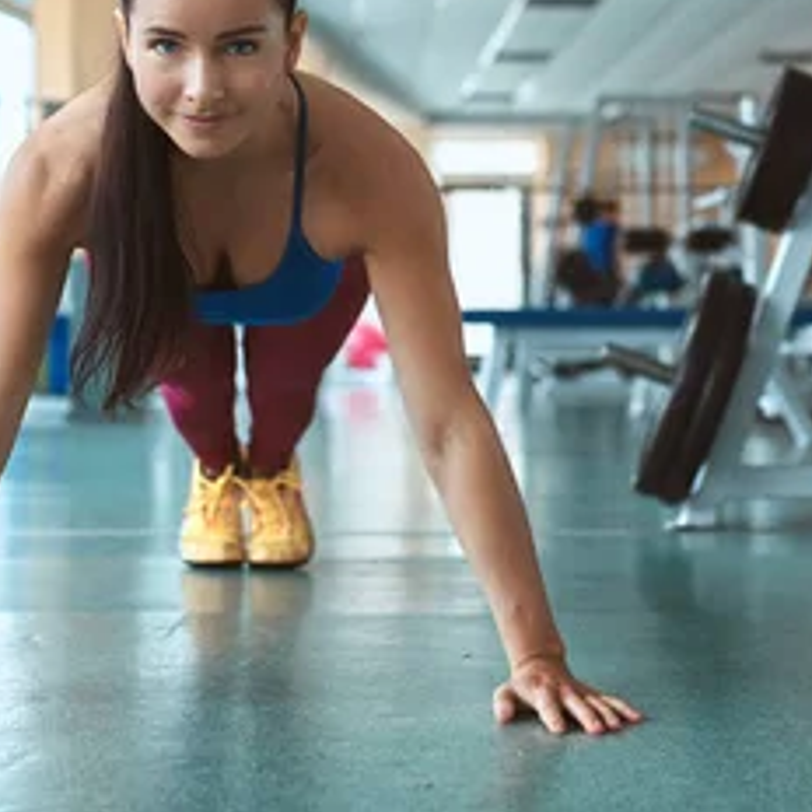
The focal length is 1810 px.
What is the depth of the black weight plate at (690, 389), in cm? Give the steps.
Opposite edges: (742, 277), (658, 501)
Physical size ≈ 37.0 cm
Apparent size = √((742 - 658)² + (501 - 277)²) = 239 px
Distance = focal length · physical size / apparent size = 1810 · 37.0 / 239 = 280.2 cm
